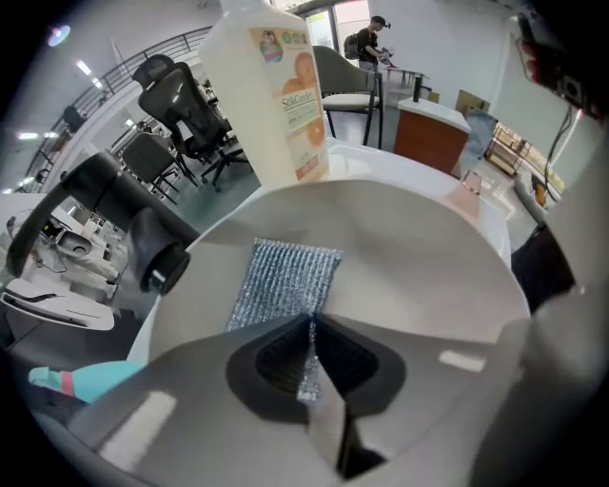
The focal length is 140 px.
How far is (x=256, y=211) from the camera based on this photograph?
0.148 metres

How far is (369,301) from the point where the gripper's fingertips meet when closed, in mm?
86

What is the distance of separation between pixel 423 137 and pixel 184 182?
2.553 meters

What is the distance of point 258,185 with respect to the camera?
111.4 centimetres

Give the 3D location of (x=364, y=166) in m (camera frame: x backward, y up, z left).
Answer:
(-0.232, 0.139, -0.102)

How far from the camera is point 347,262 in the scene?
18.4cm

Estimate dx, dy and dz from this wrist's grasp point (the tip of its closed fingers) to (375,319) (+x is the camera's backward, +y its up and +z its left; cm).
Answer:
(-4.1, -3.7, -7.2)

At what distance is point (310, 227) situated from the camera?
6.89 inches

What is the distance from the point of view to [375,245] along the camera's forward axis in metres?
0.174

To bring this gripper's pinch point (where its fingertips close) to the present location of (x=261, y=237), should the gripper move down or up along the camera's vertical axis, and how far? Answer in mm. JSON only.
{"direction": "up", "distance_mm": 60}

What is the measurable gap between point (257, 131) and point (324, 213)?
0.116m

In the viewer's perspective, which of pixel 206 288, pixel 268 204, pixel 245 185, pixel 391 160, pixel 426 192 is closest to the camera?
pixel 206 288

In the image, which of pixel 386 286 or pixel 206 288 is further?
pixel 386 286

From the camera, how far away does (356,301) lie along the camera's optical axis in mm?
164

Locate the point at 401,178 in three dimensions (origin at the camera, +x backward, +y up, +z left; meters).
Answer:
(-0.206, 0.111, -0.156)

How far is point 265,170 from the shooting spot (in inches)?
6.31

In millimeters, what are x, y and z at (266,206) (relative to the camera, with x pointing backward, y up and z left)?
(-152, 41, 46)

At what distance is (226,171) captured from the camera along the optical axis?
132.6 centimetres

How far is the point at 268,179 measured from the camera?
0.171 m

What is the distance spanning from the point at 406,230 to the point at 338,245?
0.287 ft

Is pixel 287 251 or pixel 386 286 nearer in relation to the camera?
pixel 287 251

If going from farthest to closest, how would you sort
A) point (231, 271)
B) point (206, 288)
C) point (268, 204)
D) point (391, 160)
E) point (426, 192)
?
point (391, 160) > point (426, 192) > point (268, 204) > point (231, 271) > point (206, 288)

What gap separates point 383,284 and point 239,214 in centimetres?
18.6

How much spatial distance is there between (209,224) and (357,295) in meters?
1.214

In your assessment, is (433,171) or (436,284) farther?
(433,171)

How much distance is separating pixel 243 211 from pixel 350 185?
12.5cm

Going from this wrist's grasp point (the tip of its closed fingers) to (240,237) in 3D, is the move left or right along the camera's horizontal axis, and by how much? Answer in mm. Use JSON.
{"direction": "left", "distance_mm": 79}
